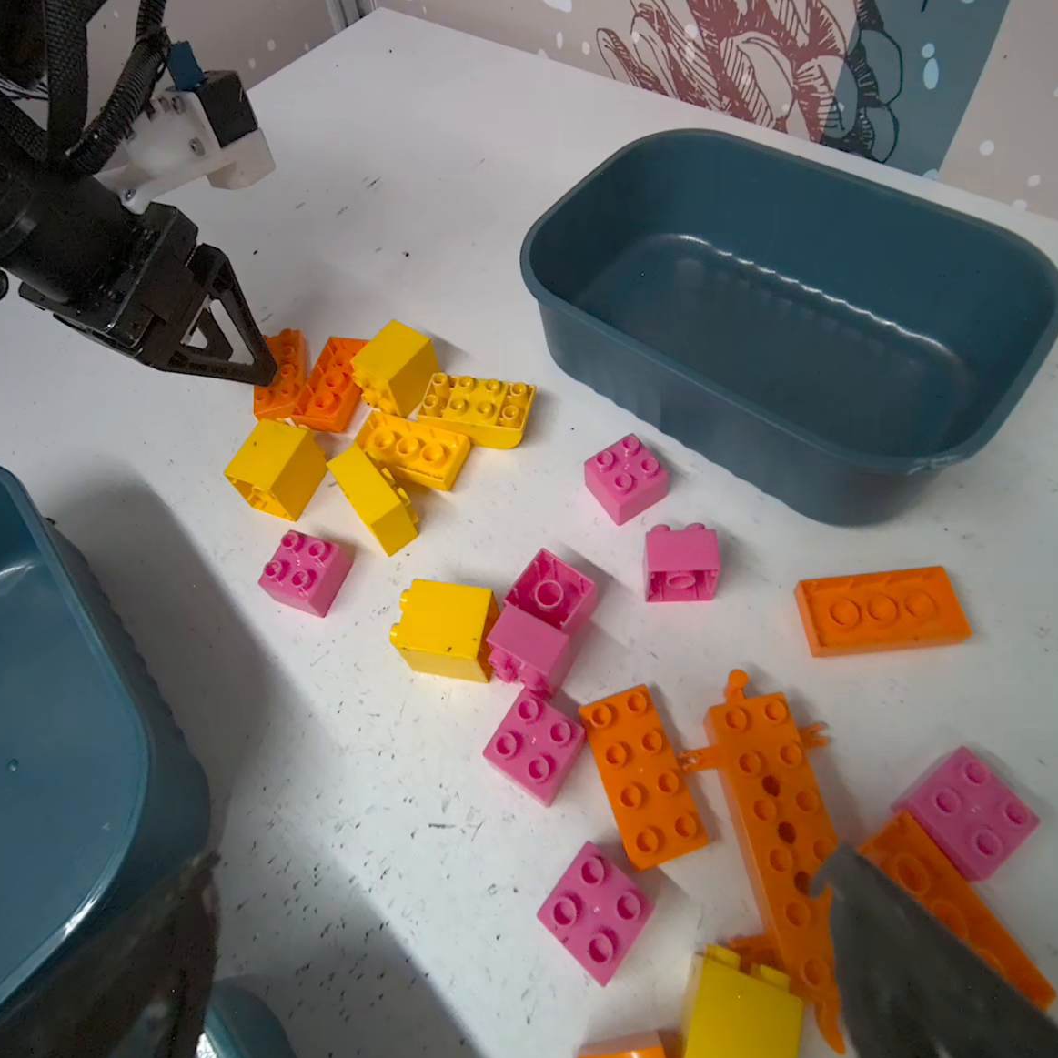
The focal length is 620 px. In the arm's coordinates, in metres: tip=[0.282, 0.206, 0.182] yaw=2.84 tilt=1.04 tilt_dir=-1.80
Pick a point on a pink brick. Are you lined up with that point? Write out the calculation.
Pink brick: at (538, 740)
Where the gripper would land if lowered vertically: (572, 925)
Gap right in the picture ≈ -0.011 m
Gap up in the picture ≈ 0.062 m
Picture right, in the arm's axes = (cos(yaw), sin(yaw)) = (cos(2.84), sin(2.84)) = (-0.955, 0.297)
Picture up, in the arm's axes = (-sin(yaw), cos(yaw)) = (-0.297, -0.955)
Move = gap right · picture right + gap up · picture up = -0.011 · (-0.955, 0.297) + 0.062 · (-0.297, -0.955) = (-0.008, -0.062) m
Goal = tip + move = (0.282, 0.206) + (-0.008, -0.062) = (0.274, 0.144) m
Distance to move = √((-0.008)² + (-0.062)²) = 0.063 m
Lined up (within 0.02 m)? 0.063 ≥ 0.02, so no
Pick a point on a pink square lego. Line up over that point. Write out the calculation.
Pink square lego: at (598, 907)
Where the gripper would land if lowered vertically: (572, 925)
Gap right in the picture ≈ 0.010 m
Gap up in the picture ≈ 0.005 m
Picture right, in the arm's axes = (cos(yaw), sin(yaw)) = (cos(2.84), sin(2.84)) = (-0.955, 0.297)
Picture up, in the arm's axes = (-sin(yaw), cos(yaw)) = (-0.297, -0.955)
Move = gap right · picture right + gap up · picture up = 0.010 · (-0.955, 0.297) + 0.005 · (-0.297, -0.955) = (-0.011, -0.002) m
Goal = tip + move = (0.282, 0.206) + (-0.011, -0.002) = (0.271, 0.204) m
Distance to move = √((-0.011)² + (-0.002)²) = 0.011 m
Lined up to begin with (within 0.02 m)? 0.011 < 0.02, so yes
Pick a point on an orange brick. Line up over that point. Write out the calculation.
Orange brick: at (877, 611)
Where the gripper would land if lowered vertically: (572, 925)
Gap right in the picture ≈ 0.142 m
Gap up in the picture ≈ 0.110 m
Picture right, in the arm's axes = (cos(yaw), sin(yaw)) = (cos(2.84), sin(2.84)) = (-0.955, 0.297)
Picture up, in the arm's axes = (-sin(yaw), cos(yaw)) = (-0.297, -0.955)
Move = gap right · picture right + gap up · picture up = 0.142 · (-0.955, 0.297) + 0.110 · (-0.297, -0.955) = (-0.168, -0.063) m
Goal = tip + move = (0.282, 0.206) + (-0.168, -0.063) = (0.114, 0.143) m
Distance to move = √((-0.168)² + (-0.063)²) = 0.179 m
Lined up to begin with (within 0.02 m)? 0.179 ≥ 0.02, so no
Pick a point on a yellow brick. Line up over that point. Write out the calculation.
Yellow brick: at (277, 468)
Where the gripper would land if lowered vertically: (572, 925)
Gap right in the picture ≈ -0.146 m
Gap up in the picture ≈ 0.197 m
Picture right, in the arm's axes = (cos(yaw), sin(yaw)) = (cos(2.84), sin(2.84)) = (-0.955, 0.297)
Picture up, in the arm's axes = (-sin(yaw), cos(yaw)) = (-0.297, -0.955)
Move = gap right · picture right + gap up · picture up = -0.146 · (-0.955, 0.297) + 0.197 · (-0.297, -0.955) = (0.081, -0.231) m
Goal = tip + move = (0.282, 0.206) + (0.081, -0.231) = (0.363, -0.025) m
Distance to move = √(0.081² + (-0.231)²) = 0.245 m
Lined up to begin with (within 0.02 m)? 0.245 ≥ 0.02, so no
